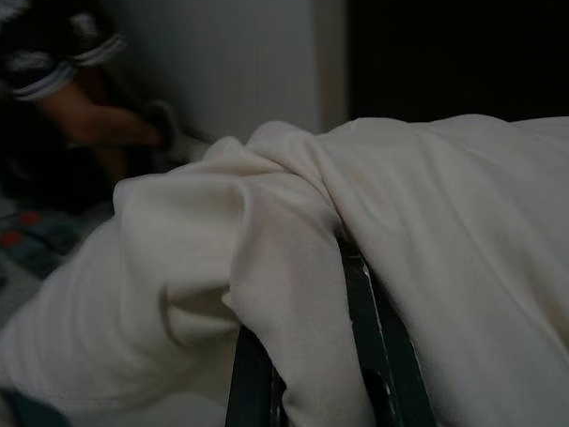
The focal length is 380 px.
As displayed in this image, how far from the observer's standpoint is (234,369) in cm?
6.5

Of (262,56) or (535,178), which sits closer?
(535,178)

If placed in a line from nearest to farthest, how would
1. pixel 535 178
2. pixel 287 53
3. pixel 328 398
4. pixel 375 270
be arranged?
pixel 328 398 < pixel 375 270 < pixel 535 178 < pixel 287 53

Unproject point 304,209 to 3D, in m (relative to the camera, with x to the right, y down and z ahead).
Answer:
(0.004, -0.001, 0.087)

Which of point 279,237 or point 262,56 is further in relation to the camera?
point 262,56

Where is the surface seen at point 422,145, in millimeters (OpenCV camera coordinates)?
(41, -20, 115)

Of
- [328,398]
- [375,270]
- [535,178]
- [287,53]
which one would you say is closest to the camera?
[328,398]

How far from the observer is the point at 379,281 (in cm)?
8.1

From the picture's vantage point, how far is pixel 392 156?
0.112 m

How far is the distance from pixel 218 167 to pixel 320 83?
0.856 m

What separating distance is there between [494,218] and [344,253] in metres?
0.039

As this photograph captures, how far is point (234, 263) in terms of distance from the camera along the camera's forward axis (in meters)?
0.071

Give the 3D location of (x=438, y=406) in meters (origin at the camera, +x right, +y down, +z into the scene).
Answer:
(0.028, 0.035, 0.069)

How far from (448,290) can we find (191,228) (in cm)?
6.1

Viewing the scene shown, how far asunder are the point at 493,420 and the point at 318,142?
0.073m

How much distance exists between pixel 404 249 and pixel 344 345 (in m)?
0.031

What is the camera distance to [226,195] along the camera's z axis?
0.314 ft

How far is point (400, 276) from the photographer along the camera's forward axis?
8.1cm

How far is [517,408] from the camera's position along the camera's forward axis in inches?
2.65

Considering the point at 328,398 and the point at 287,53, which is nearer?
the point at 328,398

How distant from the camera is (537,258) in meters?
0.084

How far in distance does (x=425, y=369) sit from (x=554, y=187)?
0.068 metres

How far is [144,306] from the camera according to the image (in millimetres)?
96
